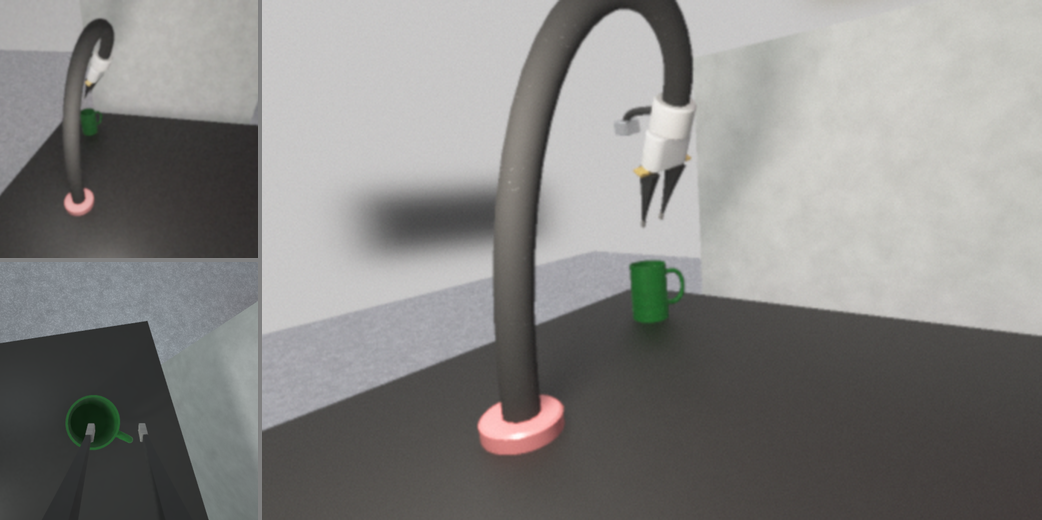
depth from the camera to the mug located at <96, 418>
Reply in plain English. 33 centimetres.
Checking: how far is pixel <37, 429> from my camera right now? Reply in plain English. It's about 30 centimetres away.
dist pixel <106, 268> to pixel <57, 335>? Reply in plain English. Best guess: 137 centimetres.
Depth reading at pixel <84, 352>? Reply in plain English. The depth is 35 centimetres.
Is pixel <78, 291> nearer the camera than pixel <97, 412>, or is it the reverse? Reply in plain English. Pretty sure it's pixel <97, 412>.
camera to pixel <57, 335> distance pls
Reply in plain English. 34 centimetres.
